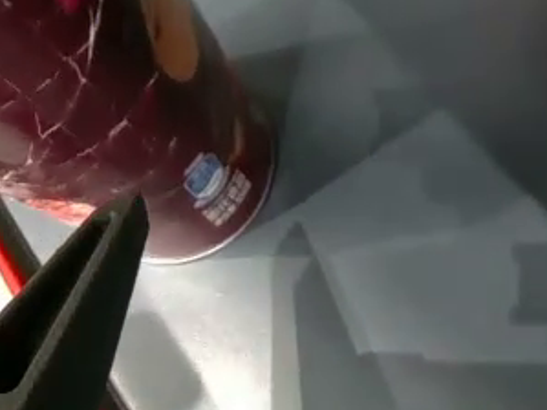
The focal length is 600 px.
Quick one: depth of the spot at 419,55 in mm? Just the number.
210
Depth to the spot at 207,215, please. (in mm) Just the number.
177
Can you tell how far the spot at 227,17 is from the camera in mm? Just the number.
234
